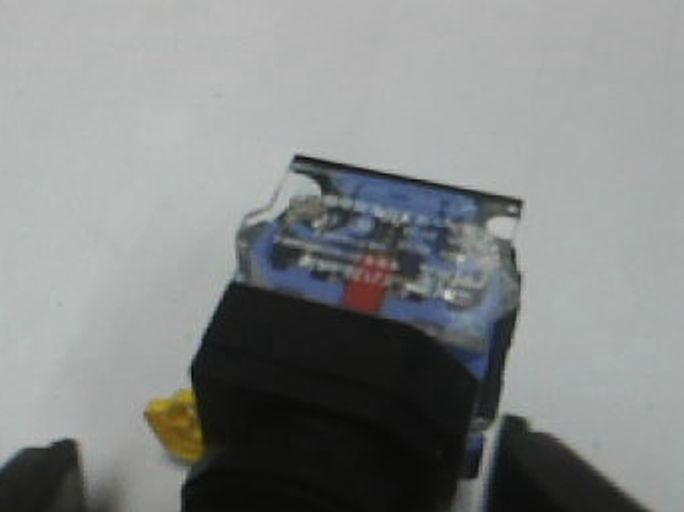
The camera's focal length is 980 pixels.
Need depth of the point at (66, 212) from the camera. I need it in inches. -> About 6.7 inches from the camera.
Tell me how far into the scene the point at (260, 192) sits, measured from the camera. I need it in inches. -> I'd estimate 6.8 inches.
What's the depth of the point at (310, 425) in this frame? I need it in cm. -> Its depth is about 11.2 centimeters.
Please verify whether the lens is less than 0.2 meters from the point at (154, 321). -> Yes
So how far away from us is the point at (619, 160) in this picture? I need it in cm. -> I'd say 17.3 centimeters.
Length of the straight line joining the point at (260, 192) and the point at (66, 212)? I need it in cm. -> I get 3.5 centimeters.
